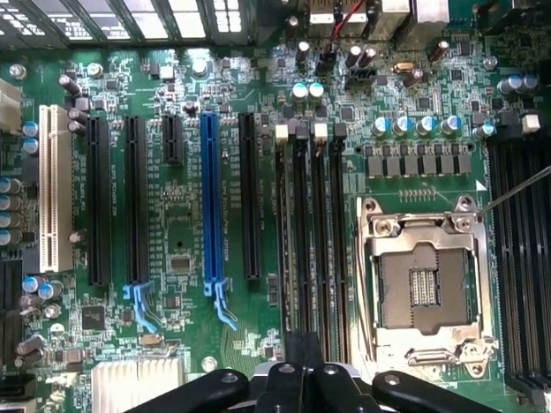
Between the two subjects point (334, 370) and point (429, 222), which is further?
point (429, 222)

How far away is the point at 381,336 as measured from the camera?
188 millimetres

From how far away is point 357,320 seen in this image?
19.0 cm

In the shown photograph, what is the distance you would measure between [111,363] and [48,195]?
0.307 feet

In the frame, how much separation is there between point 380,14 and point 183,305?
0.186m

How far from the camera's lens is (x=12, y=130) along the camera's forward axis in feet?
0.605

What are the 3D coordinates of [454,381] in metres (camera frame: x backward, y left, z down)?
(-0.191, -0.100, 0.098)

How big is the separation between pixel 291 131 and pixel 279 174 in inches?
0.95

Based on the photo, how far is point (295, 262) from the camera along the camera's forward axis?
0.191 meters

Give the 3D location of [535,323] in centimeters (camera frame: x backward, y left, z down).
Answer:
(-19.4, -14.6, 6.6)

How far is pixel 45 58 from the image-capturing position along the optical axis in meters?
0.193

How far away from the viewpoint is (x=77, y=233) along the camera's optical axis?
17.7 cm

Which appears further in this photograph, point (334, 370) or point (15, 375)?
point (15, 375)

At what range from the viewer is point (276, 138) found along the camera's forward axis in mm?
179

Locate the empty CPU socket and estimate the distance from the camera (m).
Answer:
(424, 287), 0.193 m

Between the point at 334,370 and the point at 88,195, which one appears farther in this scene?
the point at 88,195

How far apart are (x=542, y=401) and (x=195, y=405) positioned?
192mm

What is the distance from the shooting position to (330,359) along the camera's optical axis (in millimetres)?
187
